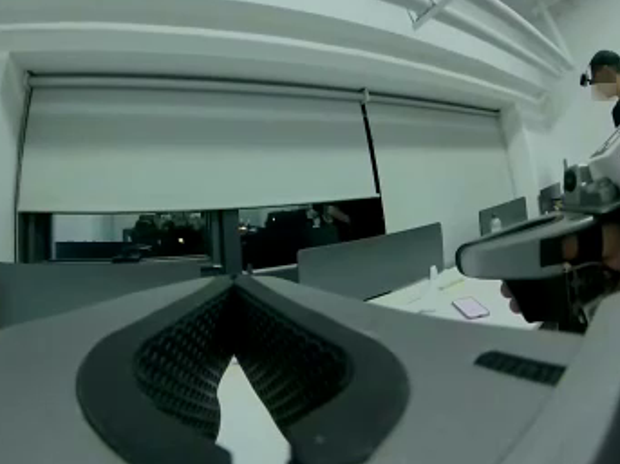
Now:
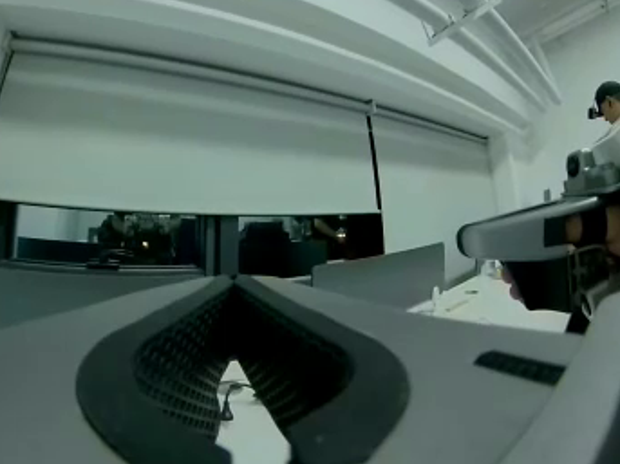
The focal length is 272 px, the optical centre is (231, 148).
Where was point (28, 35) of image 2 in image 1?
[43, 72]
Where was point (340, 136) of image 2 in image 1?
[338, 126]
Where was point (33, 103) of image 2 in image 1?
[56, 129]
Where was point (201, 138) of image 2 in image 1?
[202, 143]
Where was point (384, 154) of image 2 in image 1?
[384, 139]
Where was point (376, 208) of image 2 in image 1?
[375, 192]
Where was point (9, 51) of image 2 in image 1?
[29, 88]
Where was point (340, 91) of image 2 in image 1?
[333, 84]
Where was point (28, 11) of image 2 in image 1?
[41, 54]
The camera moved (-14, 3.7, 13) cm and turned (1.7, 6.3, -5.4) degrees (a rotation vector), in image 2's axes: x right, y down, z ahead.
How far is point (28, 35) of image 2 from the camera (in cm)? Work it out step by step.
Same point in image 1: (43, 72)
Lens distortion: too large to triangulate
Estimated depth ≈ 84.9 cm
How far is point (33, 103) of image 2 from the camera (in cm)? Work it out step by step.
Same point in image 1: (56, 129)
Lens distortion: too large to triangulate
Estimated depth ≈ 84.7 cm
